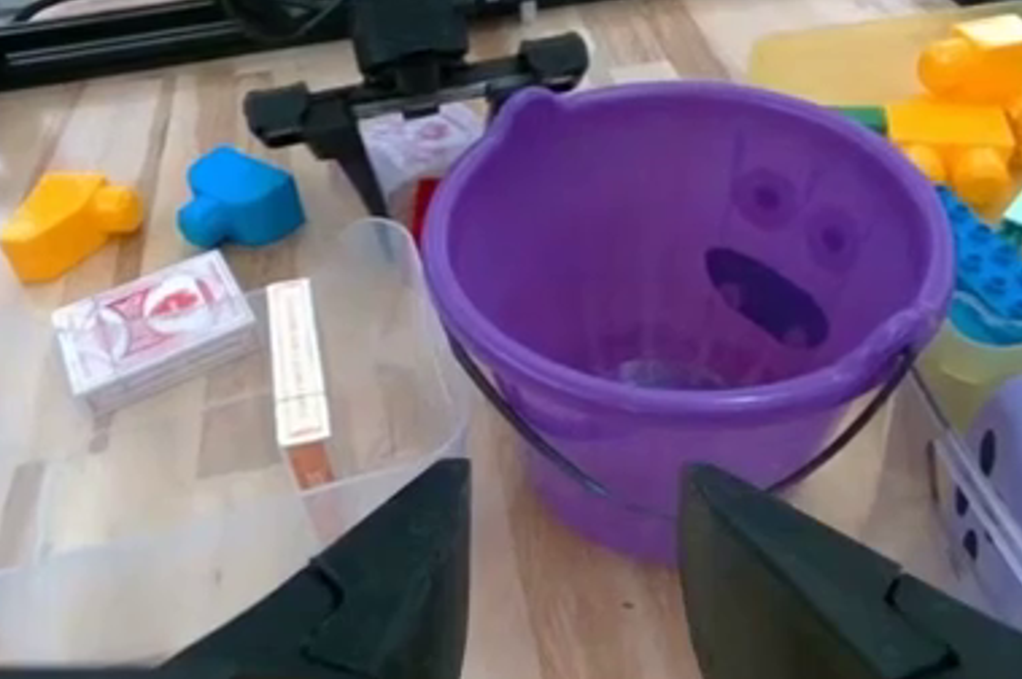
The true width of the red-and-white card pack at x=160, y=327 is 3.6in.
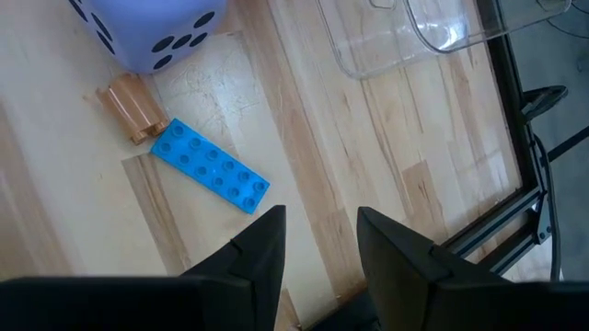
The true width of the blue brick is 1.2in.
